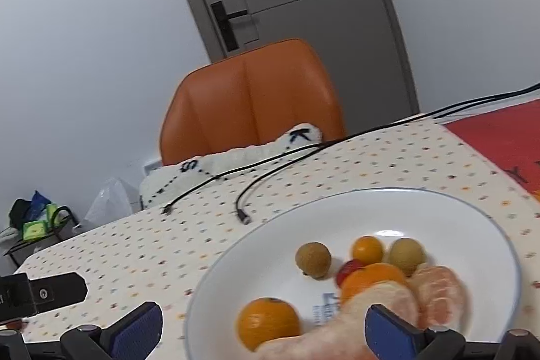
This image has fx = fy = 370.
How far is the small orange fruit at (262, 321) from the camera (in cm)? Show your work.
Real span ≈ 3.7 cm
Endpoints: (237, 331), (295, 310)
Span in pixels = √((295 - 237)² + (331 - 310)²) = 62 px
Depth = focal length · real span / span in pixels = 370 · 3.7 / 62 = 22.1 cm
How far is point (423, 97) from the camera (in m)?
1.54
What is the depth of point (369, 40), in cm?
151.6
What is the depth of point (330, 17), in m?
1.47
